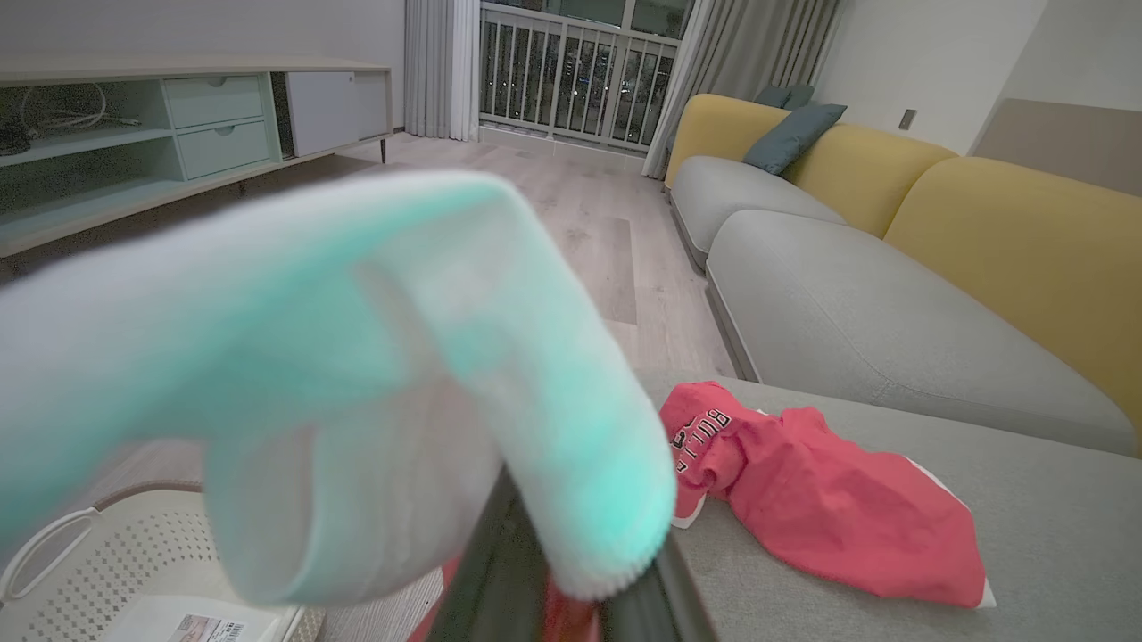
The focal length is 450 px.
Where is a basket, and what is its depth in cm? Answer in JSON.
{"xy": [132, 585], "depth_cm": 55.0}
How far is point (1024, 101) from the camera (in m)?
1.65
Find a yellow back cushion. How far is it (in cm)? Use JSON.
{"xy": [1029, 234], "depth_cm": 111.9}
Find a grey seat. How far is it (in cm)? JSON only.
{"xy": [850, 326], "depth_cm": 85.4}
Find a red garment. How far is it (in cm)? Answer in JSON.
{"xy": [842, 506], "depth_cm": 34.8}
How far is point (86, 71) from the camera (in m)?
1.05
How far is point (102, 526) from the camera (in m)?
0.51
